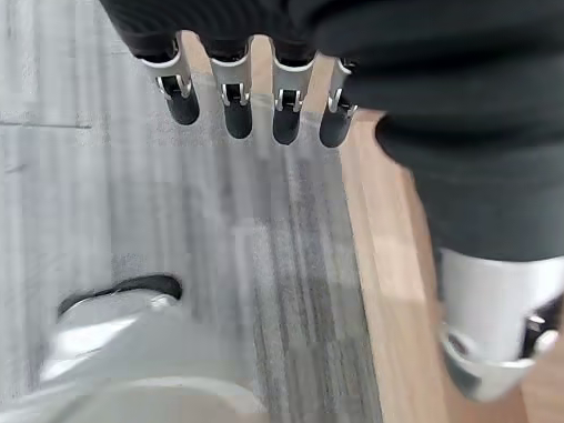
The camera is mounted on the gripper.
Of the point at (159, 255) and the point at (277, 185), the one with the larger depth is the point at (277, 185).
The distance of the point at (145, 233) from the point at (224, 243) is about 0.140 metres.
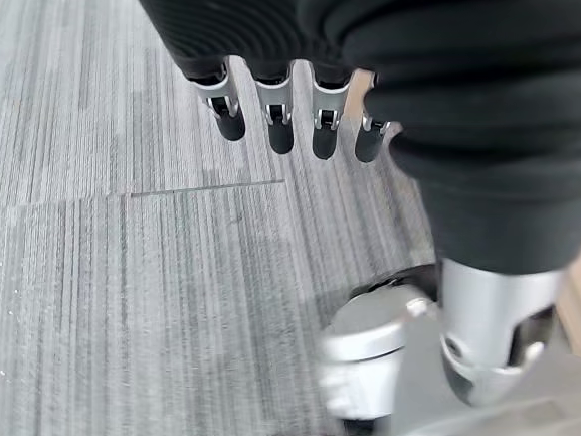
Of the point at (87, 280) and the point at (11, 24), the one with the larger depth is the point at (11, 24).
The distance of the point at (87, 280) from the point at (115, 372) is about 0.165 metres.
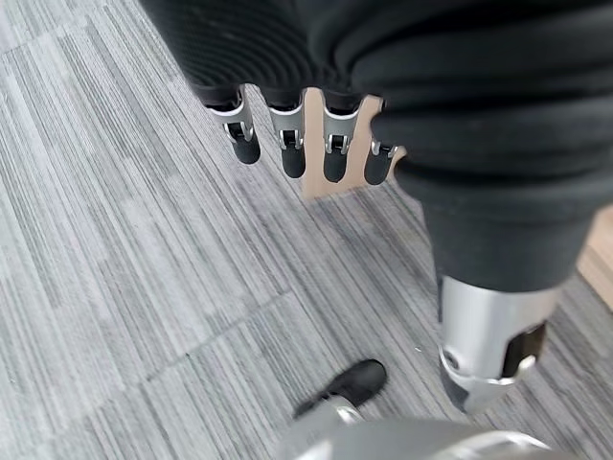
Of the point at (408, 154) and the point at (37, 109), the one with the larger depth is the point at (37, 109).
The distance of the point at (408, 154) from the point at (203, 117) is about 0.744 metres.
